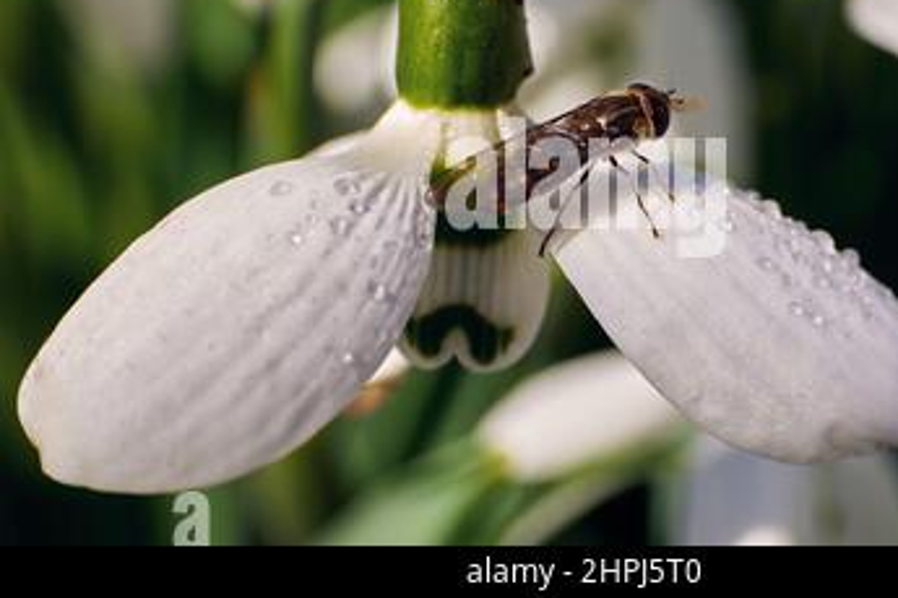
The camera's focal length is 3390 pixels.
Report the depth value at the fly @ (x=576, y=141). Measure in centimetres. 12.5 cm.
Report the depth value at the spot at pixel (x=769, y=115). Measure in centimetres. 17.3 cm.
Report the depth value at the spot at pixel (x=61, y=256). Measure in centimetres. 17.6 cm.
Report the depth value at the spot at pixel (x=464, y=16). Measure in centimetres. 12.6 cm.
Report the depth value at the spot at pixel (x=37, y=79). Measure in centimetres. 17.6 cm.
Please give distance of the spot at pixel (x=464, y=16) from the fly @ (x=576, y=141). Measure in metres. 0.006 m.
